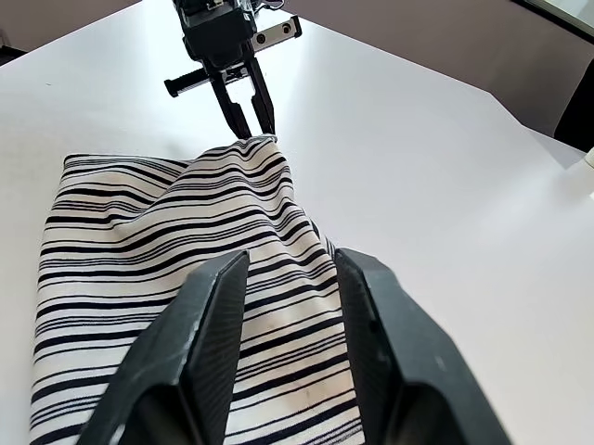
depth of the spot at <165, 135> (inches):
10.3
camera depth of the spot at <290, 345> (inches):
6.5
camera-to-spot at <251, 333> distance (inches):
6.4
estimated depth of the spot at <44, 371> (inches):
4.9
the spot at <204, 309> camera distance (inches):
2.6
